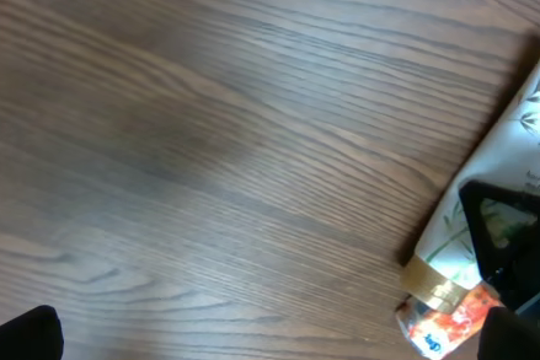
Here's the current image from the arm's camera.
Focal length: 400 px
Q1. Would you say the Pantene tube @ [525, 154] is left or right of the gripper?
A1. right

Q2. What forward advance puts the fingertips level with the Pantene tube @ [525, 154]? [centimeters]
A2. 19.2 centimeters

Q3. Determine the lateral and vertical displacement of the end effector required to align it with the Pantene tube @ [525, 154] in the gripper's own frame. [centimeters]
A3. right: 18.6 centimeters, down: 3.0 centimeters

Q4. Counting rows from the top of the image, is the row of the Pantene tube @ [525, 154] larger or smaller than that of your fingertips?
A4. smaller

